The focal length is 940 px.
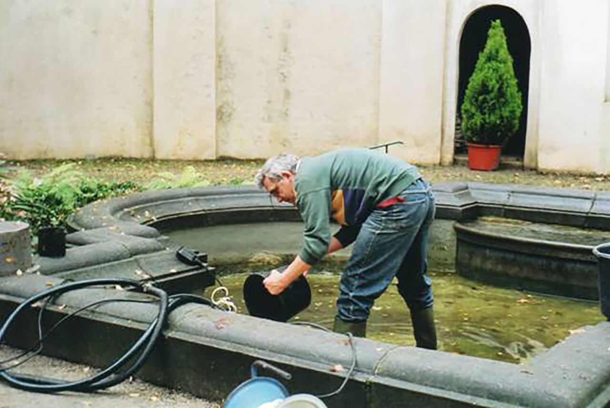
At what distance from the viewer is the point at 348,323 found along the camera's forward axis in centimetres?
572

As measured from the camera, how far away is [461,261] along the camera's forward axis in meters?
9.20

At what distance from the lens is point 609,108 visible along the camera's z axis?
551 inches

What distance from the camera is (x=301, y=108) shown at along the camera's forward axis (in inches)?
623

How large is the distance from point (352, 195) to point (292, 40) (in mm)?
10433

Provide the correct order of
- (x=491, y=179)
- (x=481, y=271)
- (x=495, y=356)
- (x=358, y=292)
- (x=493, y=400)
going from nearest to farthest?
(x=493, y=400) < (x=358, y=292) < (x=495, y=356) < (x=481, y=271) < (x=491, y=179)

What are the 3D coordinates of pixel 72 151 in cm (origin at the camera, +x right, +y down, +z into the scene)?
(-389, -88, 1573)

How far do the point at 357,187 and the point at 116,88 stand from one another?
429 inches

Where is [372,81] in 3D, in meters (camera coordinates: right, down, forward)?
(1.13, -2.03, 15.61)

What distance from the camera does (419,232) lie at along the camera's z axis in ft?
19.4

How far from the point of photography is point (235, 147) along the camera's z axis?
52.4 feet

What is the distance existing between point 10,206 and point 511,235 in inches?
196

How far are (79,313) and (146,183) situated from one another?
806cm

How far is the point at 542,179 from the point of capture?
13945mm

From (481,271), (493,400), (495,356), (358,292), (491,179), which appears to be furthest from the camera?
(491,179)

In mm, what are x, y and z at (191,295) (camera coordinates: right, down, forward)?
(-646, 517, 5340)

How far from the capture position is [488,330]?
7.38 meters

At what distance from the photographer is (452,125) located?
602 inches

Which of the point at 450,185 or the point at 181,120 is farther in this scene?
the point at 181,120

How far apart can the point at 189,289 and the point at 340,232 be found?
4.71 feet

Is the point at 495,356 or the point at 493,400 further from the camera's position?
the point at 495,356

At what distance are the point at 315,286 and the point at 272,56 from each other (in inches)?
303
